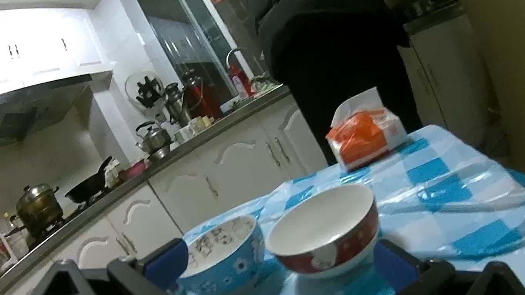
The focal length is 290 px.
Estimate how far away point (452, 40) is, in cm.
96.1
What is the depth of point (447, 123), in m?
1.095
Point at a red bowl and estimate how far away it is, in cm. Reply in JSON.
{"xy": [316, 223], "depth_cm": 27.4}
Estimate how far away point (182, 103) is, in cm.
163.5
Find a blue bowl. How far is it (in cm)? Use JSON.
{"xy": [216, 268], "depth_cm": 25.1}
